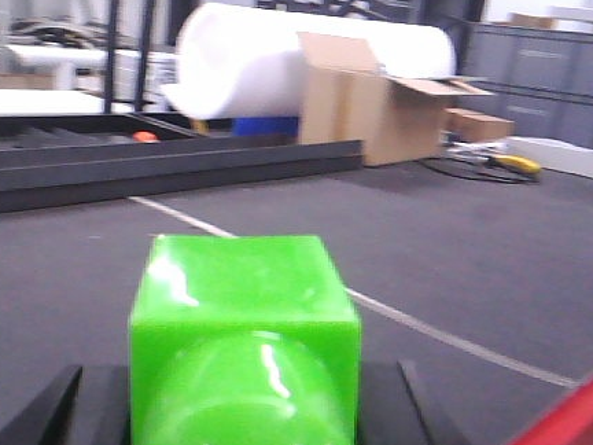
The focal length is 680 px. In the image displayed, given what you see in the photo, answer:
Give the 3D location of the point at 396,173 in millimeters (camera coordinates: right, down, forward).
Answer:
(244, -121, 1711)

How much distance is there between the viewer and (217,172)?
1.389 metres

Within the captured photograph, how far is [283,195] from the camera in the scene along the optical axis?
53.70 inches

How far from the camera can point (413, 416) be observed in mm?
107

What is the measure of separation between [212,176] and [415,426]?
51.16 inches

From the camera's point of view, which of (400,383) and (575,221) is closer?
(400,383)

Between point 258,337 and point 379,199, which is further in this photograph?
point 379,199

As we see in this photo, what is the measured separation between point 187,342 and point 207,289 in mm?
11

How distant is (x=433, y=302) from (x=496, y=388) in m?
0.164

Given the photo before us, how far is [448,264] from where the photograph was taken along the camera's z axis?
1112 mm

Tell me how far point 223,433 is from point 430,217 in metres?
1.297

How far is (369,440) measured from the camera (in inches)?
3.94

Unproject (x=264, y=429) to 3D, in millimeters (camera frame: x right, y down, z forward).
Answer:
(-4, 26, 85)

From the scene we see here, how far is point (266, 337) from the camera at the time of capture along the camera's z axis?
98mm

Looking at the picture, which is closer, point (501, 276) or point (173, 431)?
point (173, 431)

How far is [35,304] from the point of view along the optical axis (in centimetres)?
79.1

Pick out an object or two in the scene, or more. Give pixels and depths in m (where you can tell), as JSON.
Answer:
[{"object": "white foam roll", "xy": [257, 54]}, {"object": "open cardboard box", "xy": [374, 109]}, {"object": "glossy green block", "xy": [243, 308], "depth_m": 0.100}]

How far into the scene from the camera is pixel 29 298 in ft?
2.626
